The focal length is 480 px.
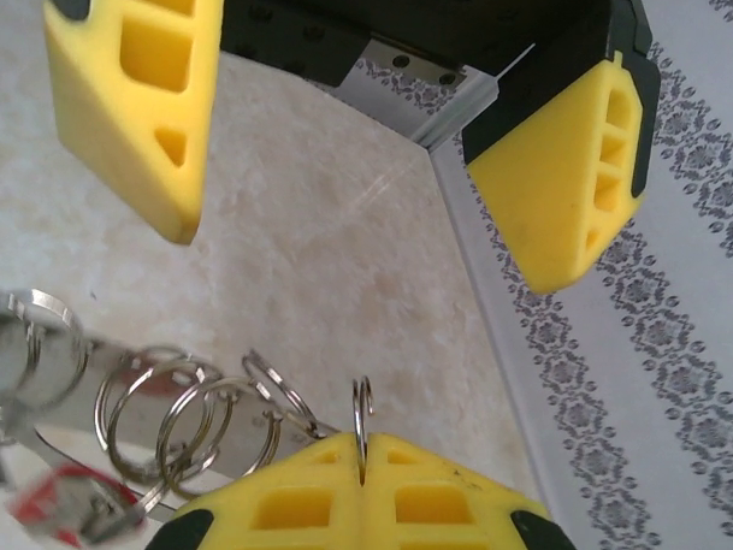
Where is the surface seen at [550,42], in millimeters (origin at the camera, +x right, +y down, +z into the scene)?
(57, -72, 146)

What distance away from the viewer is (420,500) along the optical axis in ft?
0.23

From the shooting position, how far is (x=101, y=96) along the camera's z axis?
73 millimetres

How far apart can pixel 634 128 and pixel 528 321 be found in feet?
2.00

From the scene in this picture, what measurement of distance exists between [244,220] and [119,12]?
432 mm

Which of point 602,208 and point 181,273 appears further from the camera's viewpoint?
point 181,273

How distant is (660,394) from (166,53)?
2.097 feet

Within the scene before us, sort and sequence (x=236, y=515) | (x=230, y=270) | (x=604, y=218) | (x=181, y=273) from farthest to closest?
(x=230, y=270)
(x=181, y=273)
(x=604, y=218)
(x=236, y=515)

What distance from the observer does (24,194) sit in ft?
1.17

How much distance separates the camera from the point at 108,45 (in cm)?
7.3

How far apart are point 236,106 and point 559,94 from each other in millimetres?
516

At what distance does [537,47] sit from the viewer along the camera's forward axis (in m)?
0.15

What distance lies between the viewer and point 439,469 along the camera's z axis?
0.245 ft

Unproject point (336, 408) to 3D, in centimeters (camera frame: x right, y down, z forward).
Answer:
(-2.9, 12.8, 45.2)

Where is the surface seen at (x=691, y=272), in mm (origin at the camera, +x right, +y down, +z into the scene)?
(390, -3, 566)

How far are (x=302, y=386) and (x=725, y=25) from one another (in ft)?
2.25

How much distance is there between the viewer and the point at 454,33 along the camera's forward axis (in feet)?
0.47

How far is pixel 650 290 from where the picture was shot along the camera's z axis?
0.60m

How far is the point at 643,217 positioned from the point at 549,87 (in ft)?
1.87

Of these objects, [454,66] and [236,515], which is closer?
[236,515]

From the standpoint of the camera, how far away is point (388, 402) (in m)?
0.50

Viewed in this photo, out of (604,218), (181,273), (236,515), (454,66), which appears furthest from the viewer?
(181,273)

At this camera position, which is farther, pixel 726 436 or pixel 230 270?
pixel 726 436
